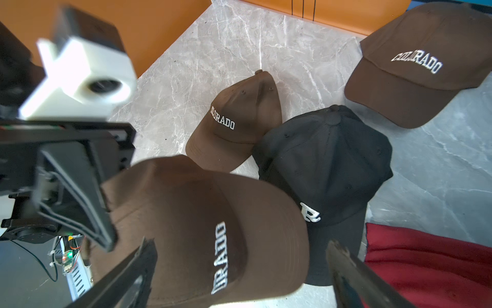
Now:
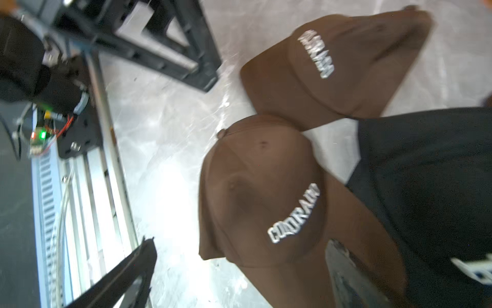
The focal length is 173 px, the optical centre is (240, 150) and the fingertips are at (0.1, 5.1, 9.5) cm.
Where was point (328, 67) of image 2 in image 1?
[231, 123]
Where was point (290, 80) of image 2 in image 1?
[215, 139]
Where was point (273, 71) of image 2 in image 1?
[204, 138]
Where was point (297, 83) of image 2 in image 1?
[220, 139]
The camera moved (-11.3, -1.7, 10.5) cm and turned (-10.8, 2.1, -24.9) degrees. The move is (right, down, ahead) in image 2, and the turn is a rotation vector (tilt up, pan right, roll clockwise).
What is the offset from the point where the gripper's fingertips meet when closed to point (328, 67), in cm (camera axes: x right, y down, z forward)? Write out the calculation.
In image 1: (231, 123)
Lens distortion: small
Corrected for the turn = (231, 123) rotated by (10.8, -2.1, 24.9) degrees = (244, 86)
Parallax in x = 244 - 328 = -84 px
Pixels from centre = 244 - 240 = 4 px
Depth = (focal length * move right - pixels from centre * move ahead) / parallax = (173 * (-11.3) - 4 * 10.5) / (-84) = (-1954.9 - 42) / (-84) = -1996.9 / (-84) = 23.8 cm
Right of the camera ≈ 12.2 cm
Down from the camera ≈ -10.6 cm
Offset = (right, down, depth) - fingertips = (12.2, -10.6, 23.8) - (0.1, 5.1, 9.5) = (12.1, -15.7, 14.3) cm
Between the fingers? no
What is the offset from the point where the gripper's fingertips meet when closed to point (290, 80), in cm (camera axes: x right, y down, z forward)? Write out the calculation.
In image 1: (215, 139)
Lens distortion: small
Corrected for the turn = (215, 139) rotated by (10.8, -2.1, 24.9) degrees = (222, 95)
Parallax in x = 222 - 290 = -68 px
Pixels from centre = 222 - 240 = -18 px
Depth = (focal length * move right - pixels from centre * move ahead) / parallax = (173 * (-11.3) - (-18) * 10.5) / (-68) = (-1954.9 - (-189)) / (-68) = -1765.9 / (-68) = 26.0 cm
Right of the camera ≈ 7.5 cm
Down from the camera ≈ -9.7 cm
Offset = (right, down, depth) - fingertips = (7.5, -9.7, 26.0) - (0.1, 5.1, 9.5) = (7.4, -14.8, 16.5) cm
Between the fingers? no
